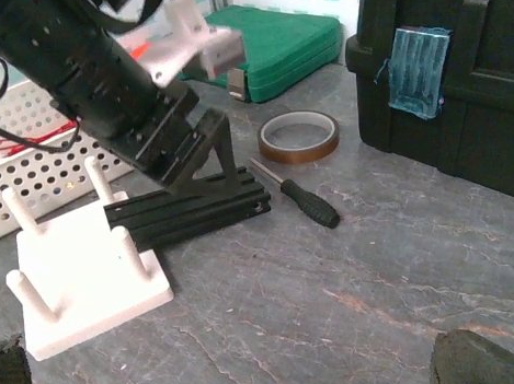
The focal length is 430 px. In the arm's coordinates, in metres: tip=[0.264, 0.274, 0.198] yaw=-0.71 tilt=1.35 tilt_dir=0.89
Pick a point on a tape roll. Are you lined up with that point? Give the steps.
Tape roll: at (299, 137)
Spot straight below the gripper: below the image
Offset right in the image ~ 0.066 m
Offset up in the image ~ 0.390 m
Image right, in the arm's axes = (cos(yaw), sin(yaw)) = (cos(-0.71), sin(-0.71)) = (0.758, -0.652)
Image up, in the arm's axes = (-sin(yaw), cos(yaw)) = (0.652, 0.758)
Move = offset right * image right + offset up * image up = 0.066 * (0.758, -0.652) + 0.390 * (0.652, 0.758) = (0.304, 0.253) m
Target = tip + move = (0.264, 0.274) + (0.304, 0.253) = (0.568, 0.527) m
Distance to move = sqrt(0.304**2 + 0.253**2) = 0.396 m
Lined up (within 0.02 m)? 0.396 >= 0.02, so no
